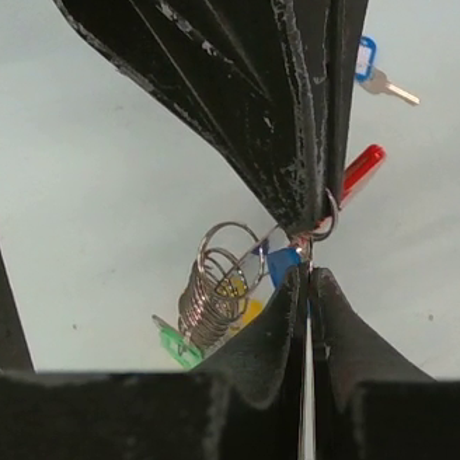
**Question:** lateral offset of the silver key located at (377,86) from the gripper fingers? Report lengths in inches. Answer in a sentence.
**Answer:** Relative to the jaws, the side-to-side position of the silver key located at (377,86) is 2.1 in right.

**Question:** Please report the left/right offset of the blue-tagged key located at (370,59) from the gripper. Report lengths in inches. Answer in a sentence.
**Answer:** The horizontal offset in the image from the tool tip to the blue-tagged key located at (370,59) is 1.9 in right.

